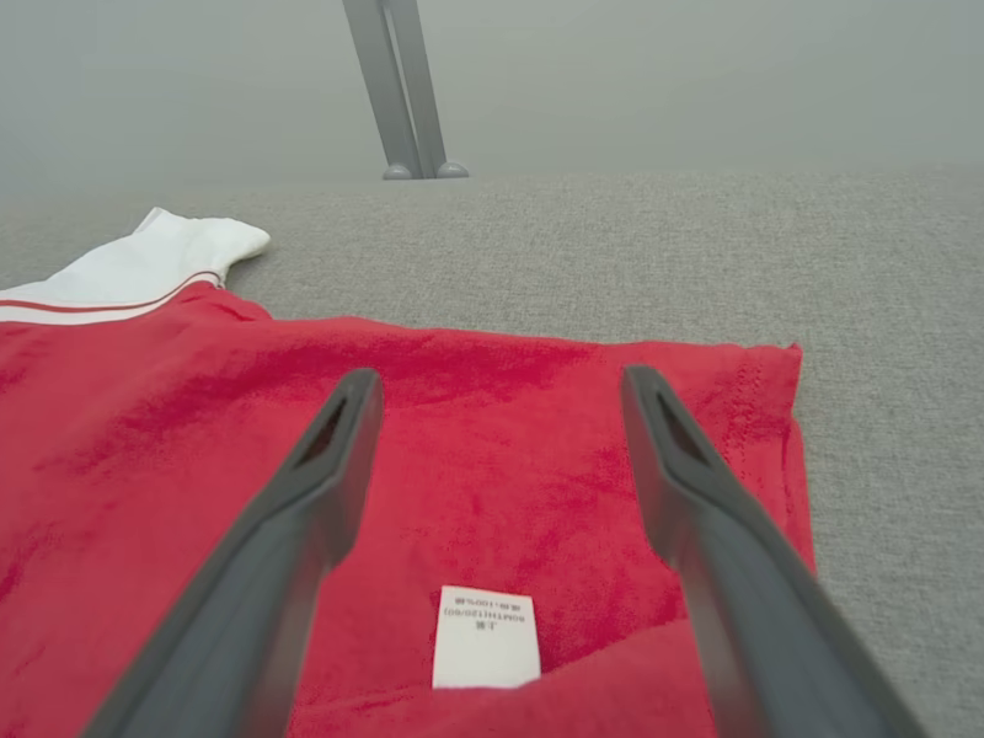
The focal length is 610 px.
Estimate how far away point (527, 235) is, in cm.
33.2
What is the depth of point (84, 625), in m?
0.193
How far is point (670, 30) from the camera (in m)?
0.588
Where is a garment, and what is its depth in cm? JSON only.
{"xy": [65, 442], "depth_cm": 23.7}
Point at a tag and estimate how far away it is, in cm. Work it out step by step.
Pixel: (486, 636)
Opposite edges: (436, 637), (536, 637)
Apparent size = 536 - 436 = 100 px
True size ~ 2.6 cm
Distance from the camera = focal length * true size / apparent size = 610 * 2.6 / 100 = 15.9 cm
